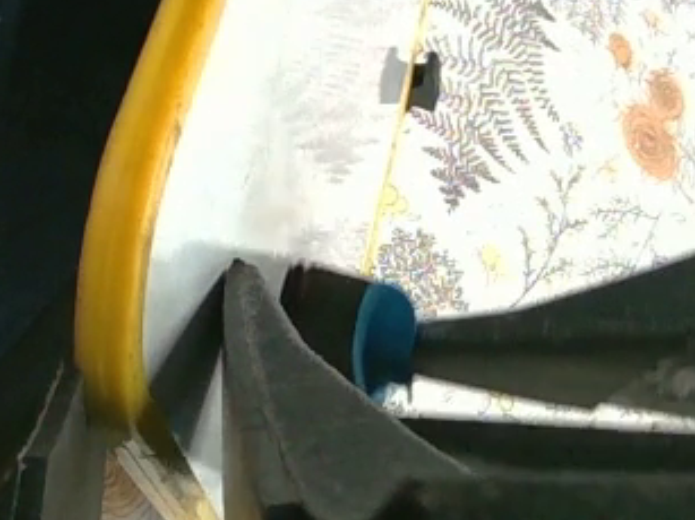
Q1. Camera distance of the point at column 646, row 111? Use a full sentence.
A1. The picture puts the point at column 646, row 111 at a depth of 573 mm.

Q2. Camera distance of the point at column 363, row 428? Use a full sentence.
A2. The picture puts the point at column 363, row 428 at a depth of 87 mm.

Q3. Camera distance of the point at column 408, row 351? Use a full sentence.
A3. The picture puts the point at column 408, row 351 at a depth of 205 mm.

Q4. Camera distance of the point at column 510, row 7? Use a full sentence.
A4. The picture puts the point at column 510, row 7 at a depth of 529 mm.

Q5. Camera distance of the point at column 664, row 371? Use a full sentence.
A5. The picture puts the point at column 664, row 371 at a depth of 184 mm.

